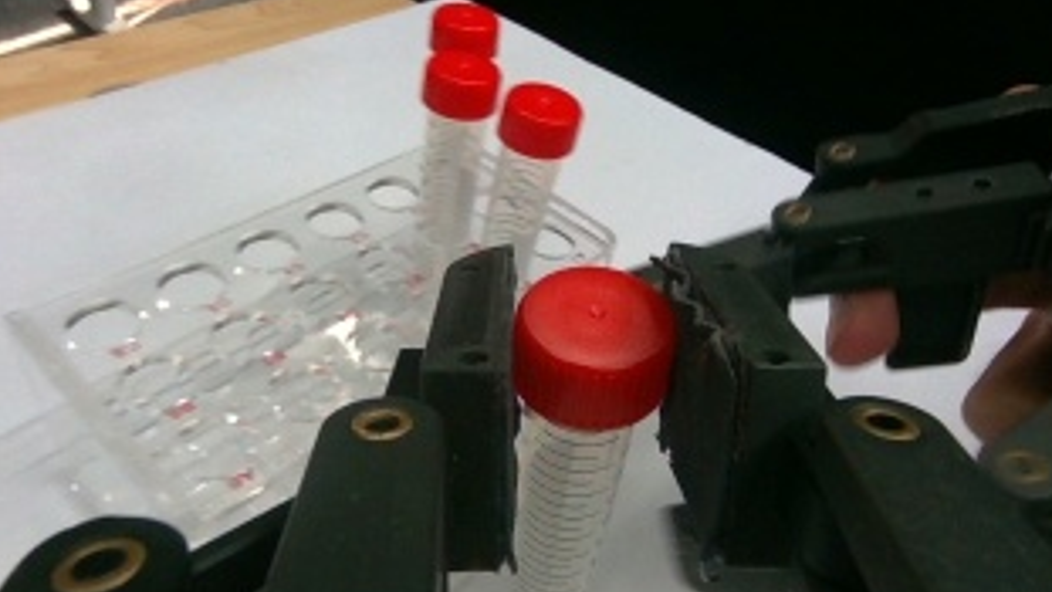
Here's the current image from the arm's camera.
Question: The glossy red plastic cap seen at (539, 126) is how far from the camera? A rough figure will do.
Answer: 7 inches

